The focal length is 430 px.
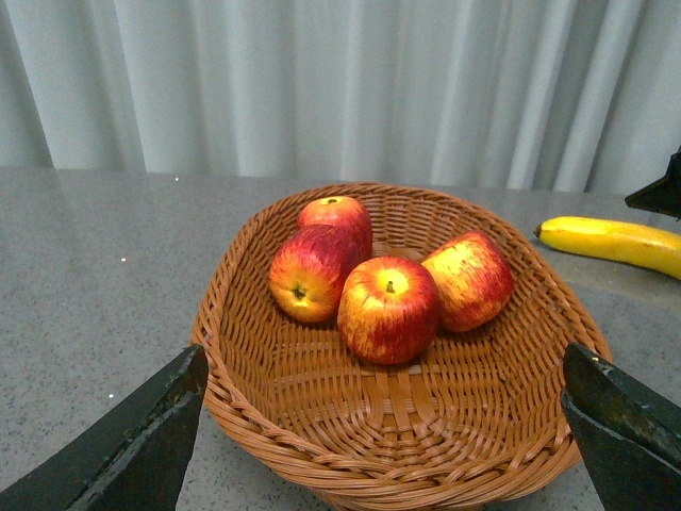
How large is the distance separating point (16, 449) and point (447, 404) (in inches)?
9.97

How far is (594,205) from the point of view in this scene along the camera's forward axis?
1.982 ft

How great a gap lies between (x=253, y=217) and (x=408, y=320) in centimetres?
17.7

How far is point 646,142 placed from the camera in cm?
61.9

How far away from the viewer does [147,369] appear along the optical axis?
0.30 meters

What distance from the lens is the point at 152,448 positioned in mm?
73

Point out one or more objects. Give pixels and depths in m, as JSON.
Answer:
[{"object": "brown wicker basket", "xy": [255, 425], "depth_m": 0.183}]

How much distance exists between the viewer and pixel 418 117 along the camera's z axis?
0.63m

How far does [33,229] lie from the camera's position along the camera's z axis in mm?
489

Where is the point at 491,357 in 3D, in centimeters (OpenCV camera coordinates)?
(10.7, 6.8, 30.1)

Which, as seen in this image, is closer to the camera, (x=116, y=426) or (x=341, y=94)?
(x=116, y=426)

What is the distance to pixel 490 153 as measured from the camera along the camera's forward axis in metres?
0.66

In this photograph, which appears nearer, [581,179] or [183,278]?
[183,278]

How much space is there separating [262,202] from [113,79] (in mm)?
302

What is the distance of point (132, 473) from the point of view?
0.223ft

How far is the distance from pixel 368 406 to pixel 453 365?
0.233 feet

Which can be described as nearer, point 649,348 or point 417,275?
point 417,275

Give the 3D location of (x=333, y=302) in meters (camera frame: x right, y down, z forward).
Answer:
(-0.005, 0.029, 0.307)
